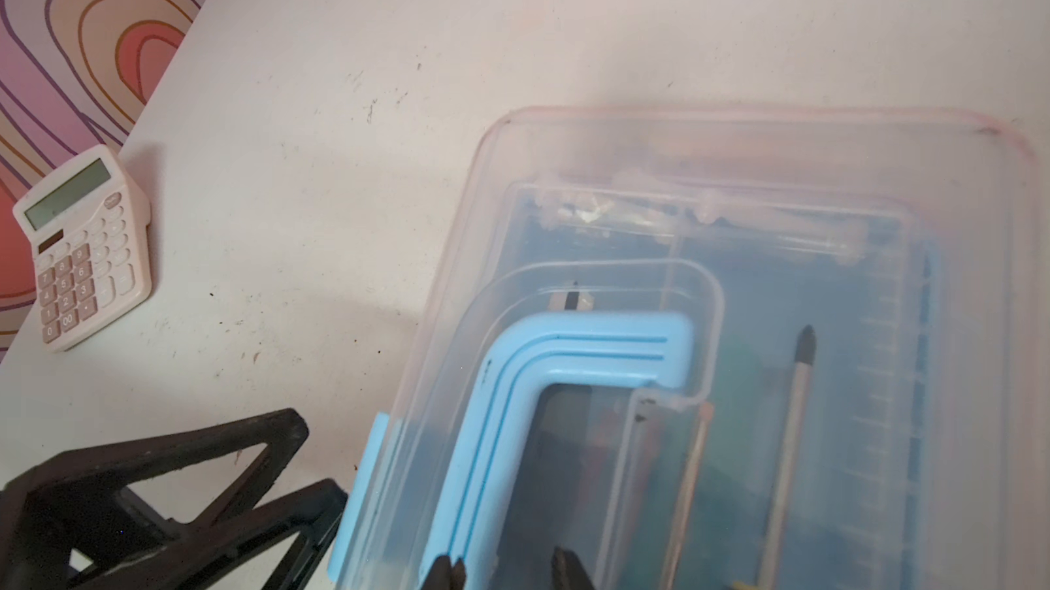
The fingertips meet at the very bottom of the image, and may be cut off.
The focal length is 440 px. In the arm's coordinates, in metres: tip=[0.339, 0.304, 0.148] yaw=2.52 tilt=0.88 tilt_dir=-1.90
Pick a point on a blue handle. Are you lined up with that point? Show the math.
Blue handle: at (574, 350)
Where the gripper would land, going straight down: (583, 538)
Gap right in the image ≈ 0.017 m, ignoring height (the point only appears left of the landing spot because of the viewpoint)
Gap up in the image ≈ 0.055 m
Image right, in the arm's axes = (cos(yaw), sin(yaw)) = (cos(2.52), sin(2.52)) = (-0.813, 0.582)
Image up, in the arm's axes = (-sin(yaw), cos(yaw)) = (-0.582, -0.813)
Move = gap right × image right + gap up × image up = 0.017 × (-0.813, 0.582) + 0.055 × (-0.582, -0.813) = (-0.046, -0.035) m
Goal = tip + move = (0.339, 0.304) + (-0.046, -0.035) = (0.293, 0.269) m
Distance to move = √((-0.046)² + (-0.035)²) = 0.058 m
Lined up (within 0.02 m)? 0.058 ≥ 0.02, so no
